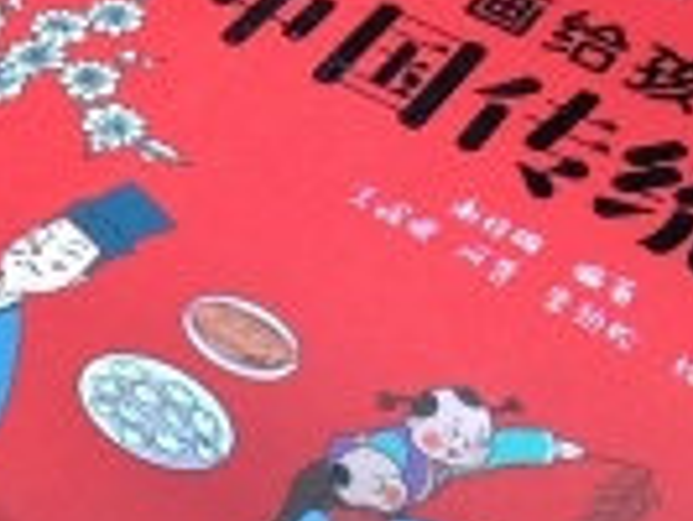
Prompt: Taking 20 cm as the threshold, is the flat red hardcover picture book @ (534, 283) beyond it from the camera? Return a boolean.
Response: False

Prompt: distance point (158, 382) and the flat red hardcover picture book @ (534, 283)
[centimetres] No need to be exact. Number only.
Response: 4

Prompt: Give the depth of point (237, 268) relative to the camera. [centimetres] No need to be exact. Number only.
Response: 12

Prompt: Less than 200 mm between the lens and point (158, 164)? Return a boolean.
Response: True

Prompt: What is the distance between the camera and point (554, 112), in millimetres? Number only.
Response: 137

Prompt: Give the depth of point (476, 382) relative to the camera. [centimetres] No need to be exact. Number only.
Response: 11

